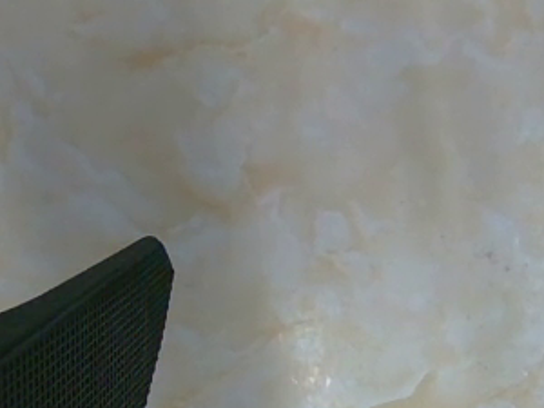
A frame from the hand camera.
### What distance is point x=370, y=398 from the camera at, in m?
0.300 metres

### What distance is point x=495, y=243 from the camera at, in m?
0.297 metres

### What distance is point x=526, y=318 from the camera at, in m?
0.299 metres

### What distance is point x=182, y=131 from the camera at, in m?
0.293 metres

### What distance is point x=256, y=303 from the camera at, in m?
0.297 metres

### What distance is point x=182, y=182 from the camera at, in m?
0.294 metres

